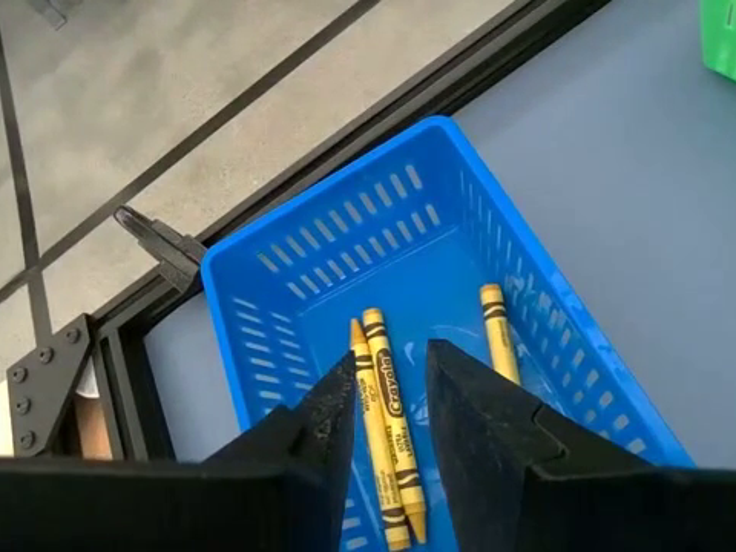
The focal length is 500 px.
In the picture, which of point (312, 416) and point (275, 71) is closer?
point (312, 416)

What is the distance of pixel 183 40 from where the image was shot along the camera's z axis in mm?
1779

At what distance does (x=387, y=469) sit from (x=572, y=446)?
140 millimetres

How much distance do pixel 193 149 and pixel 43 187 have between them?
2.253 ft

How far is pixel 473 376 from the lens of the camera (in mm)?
86

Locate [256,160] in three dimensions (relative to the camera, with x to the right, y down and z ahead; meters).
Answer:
(-0.322, -0.333, 1.414)

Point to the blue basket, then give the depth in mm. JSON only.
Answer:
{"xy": [345, 230], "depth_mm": 212}

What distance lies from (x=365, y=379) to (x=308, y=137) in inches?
49.57

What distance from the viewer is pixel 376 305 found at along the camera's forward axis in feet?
0.751

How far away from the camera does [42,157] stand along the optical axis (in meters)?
1.828

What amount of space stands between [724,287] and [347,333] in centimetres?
14.6

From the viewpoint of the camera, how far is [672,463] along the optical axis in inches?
4.92

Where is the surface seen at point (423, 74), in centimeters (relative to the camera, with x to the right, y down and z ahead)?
(2.8, -10.2, 25.4)

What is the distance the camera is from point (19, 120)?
1.999 meters

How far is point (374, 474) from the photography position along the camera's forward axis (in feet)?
0.655

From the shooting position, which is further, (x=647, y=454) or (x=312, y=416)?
(x=647, y=454)

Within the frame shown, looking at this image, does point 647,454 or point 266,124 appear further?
point 266,124

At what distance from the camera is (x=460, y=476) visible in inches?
3.14
